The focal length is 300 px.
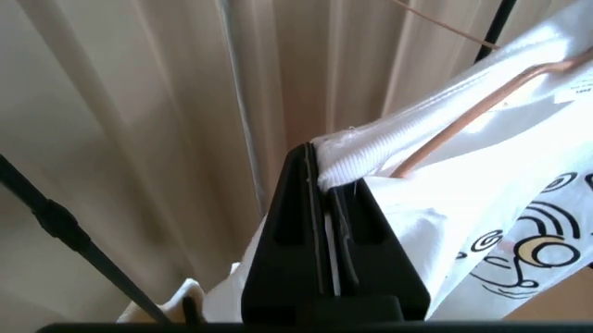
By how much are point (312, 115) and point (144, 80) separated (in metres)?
0.383

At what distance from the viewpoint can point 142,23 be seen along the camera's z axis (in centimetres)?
51.2

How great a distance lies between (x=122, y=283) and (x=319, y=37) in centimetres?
61.6

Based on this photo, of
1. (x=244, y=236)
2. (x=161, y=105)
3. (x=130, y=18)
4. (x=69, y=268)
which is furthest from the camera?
(x=244, y=236)

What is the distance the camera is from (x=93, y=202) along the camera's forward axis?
0.653m

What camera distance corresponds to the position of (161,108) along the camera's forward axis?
0.625 metres

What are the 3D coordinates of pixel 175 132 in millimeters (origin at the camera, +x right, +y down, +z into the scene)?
(-265, -76, 683)

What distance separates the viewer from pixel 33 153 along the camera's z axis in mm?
517

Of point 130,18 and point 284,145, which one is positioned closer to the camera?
point 130,18

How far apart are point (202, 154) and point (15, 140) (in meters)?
0.359

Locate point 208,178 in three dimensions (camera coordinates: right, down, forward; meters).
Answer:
(-0.235, 0.033, 0.838)

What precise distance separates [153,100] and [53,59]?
170mm

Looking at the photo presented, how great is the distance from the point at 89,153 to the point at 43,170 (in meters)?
0.078

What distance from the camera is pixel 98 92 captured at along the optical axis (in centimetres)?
51.5

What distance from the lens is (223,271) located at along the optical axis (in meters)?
1.134

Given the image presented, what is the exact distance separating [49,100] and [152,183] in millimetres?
268

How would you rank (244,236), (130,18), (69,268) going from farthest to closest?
(244,236) > (69,268) > (130,18)

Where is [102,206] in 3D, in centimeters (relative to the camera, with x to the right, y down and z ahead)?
(-43.1, 9.2, 68.0)

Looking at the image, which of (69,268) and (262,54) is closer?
(262,54)

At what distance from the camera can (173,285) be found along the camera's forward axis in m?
1.081

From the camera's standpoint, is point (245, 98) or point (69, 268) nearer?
point (245, 98)

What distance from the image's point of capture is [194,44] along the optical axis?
0.549 m

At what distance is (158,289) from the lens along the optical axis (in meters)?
1.029
